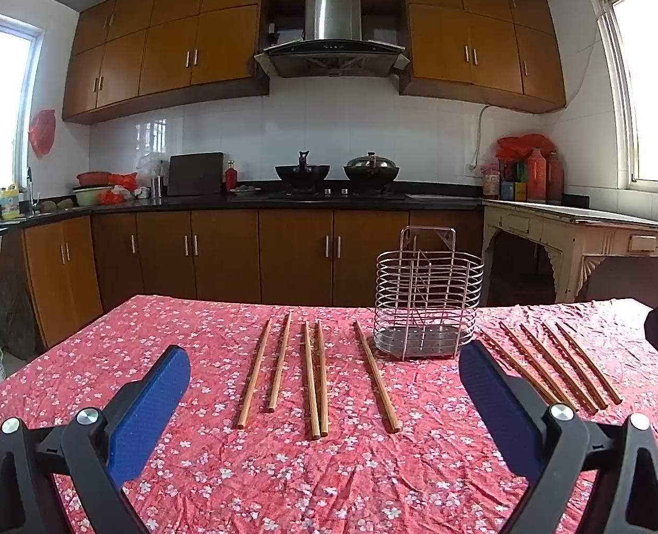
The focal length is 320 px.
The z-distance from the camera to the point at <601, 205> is 1323 mm.
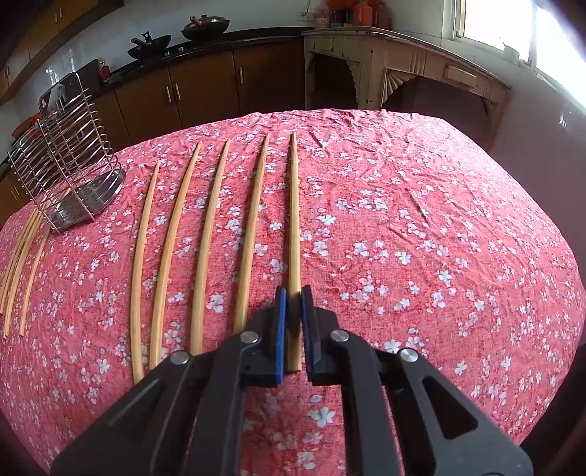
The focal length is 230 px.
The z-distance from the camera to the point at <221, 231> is 161 mm.
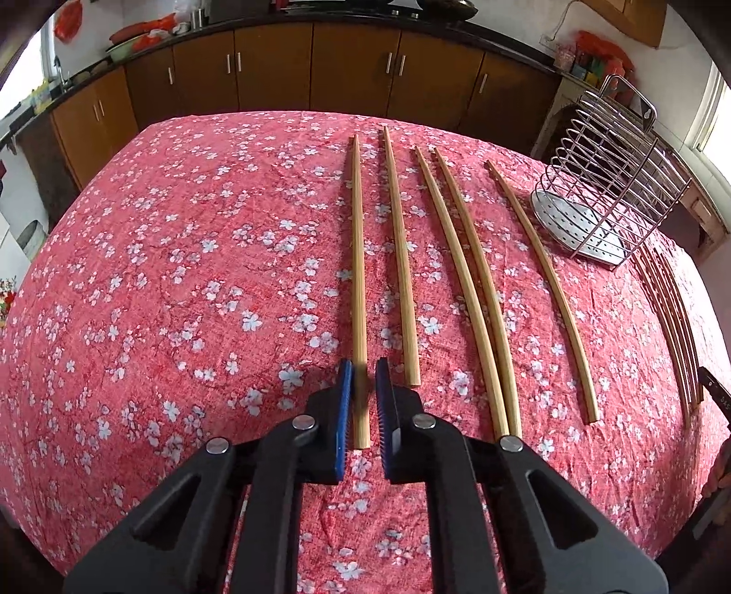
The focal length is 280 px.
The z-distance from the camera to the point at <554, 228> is 198 mm.
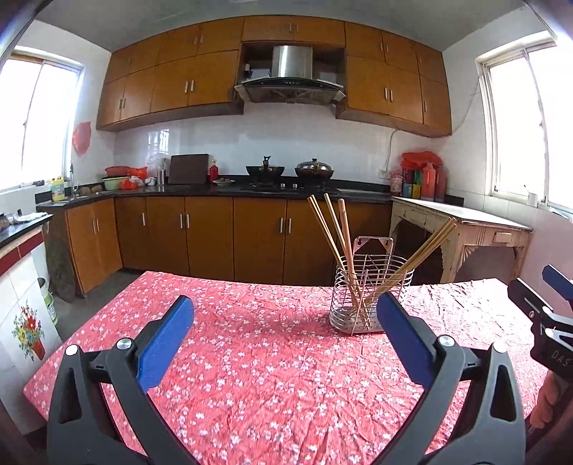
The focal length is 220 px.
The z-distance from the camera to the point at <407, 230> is 1410 mm.
